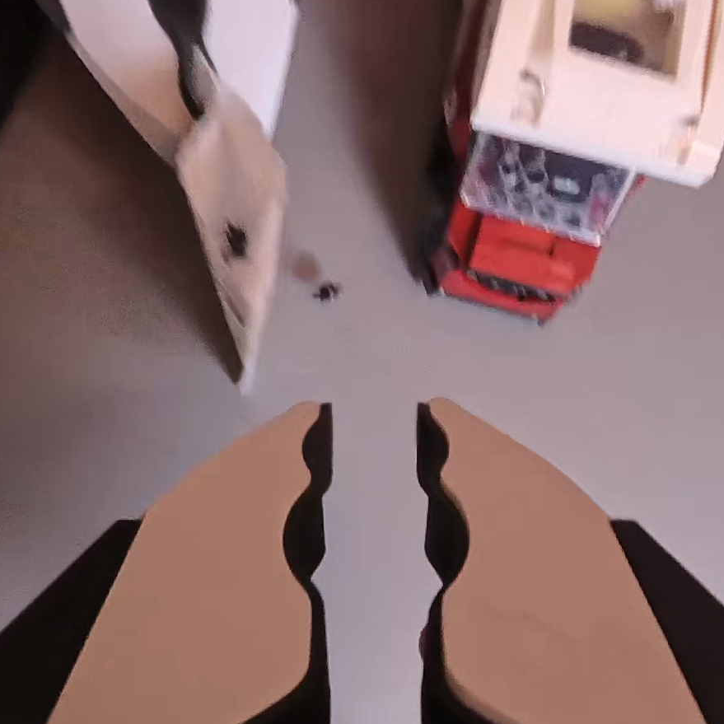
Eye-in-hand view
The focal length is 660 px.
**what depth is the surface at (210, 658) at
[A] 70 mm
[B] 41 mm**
[A]

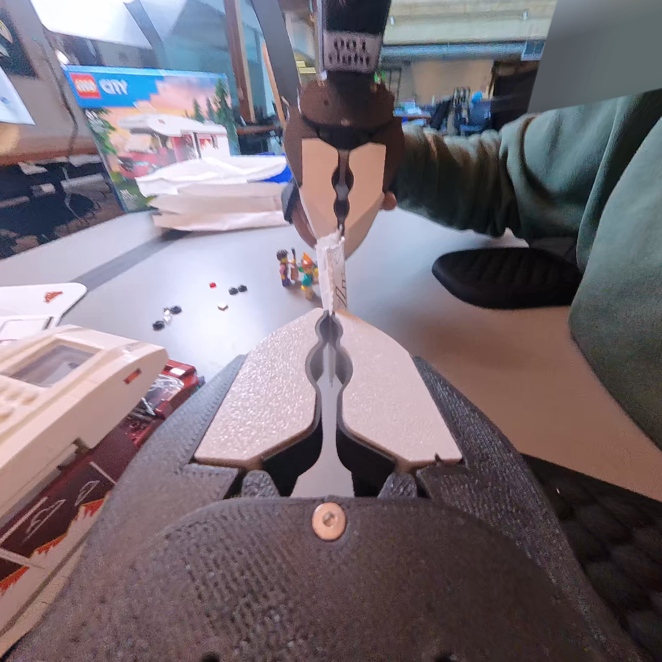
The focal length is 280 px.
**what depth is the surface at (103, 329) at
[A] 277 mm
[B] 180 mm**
[A]

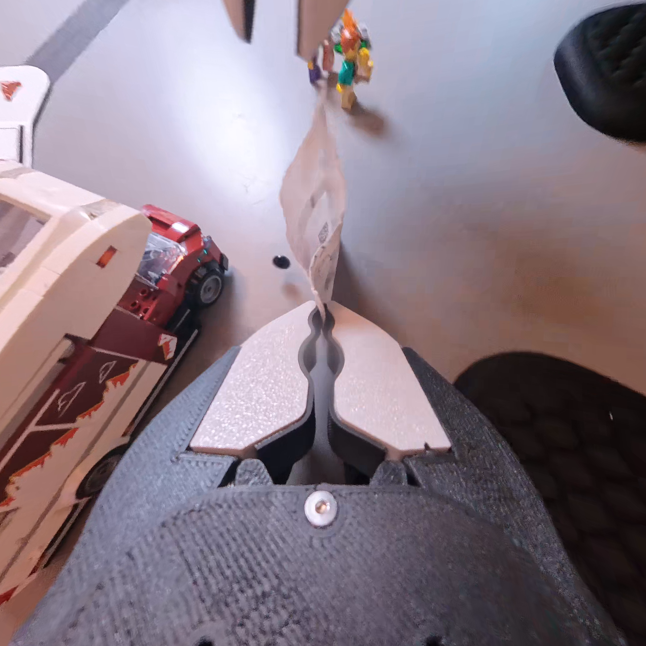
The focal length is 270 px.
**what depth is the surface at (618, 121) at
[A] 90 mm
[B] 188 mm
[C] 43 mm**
[B]

